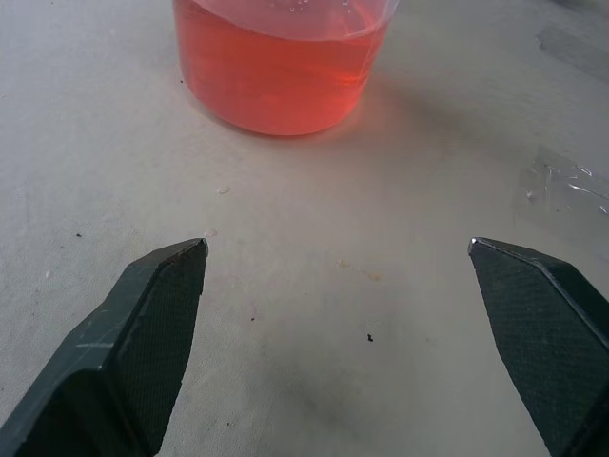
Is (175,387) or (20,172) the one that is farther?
(20,172)

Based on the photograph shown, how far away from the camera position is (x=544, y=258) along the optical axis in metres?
0.079

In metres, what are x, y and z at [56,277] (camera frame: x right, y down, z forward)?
(-0.075, 0.015, 0.113)

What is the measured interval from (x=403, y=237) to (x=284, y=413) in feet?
0.254

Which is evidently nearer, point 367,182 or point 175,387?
point 175,387

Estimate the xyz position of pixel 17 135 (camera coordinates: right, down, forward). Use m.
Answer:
(-0.106, -0.035, 0.137)

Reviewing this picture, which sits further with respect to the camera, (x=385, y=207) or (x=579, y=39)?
(x=579, y=39)

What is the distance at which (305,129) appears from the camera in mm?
164

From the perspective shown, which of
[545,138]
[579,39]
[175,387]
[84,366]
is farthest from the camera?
[579,39]

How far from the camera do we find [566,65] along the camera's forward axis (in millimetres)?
252

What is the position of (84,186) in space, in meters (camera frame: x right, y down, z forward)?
(-0.077, -0.015, 0.131)

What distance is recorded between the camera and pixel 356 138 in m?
0.172

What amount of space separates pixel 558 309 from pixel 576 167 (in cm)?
16.3

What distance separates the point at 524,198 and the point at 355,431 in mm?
131

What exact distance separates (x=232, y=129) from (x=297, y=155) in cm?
3.0

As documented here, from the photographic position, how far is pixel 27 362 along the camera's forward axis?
0.327 feet

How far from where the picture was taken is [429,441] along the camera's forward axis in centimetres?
10.6

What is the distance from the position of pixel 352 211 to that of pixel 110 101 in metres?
0.110

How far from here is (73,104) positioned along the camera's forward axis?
0.493ft

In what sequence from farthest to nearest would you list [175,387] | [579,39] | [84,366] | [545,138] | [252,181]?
[579,39] > [545,138] > [252,181] > [175,387] > [84,366]

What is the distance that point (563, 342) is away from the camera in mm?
66

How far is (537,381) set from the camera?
7.3 centimetres

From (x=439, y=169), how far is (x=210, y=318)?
11.9 cm
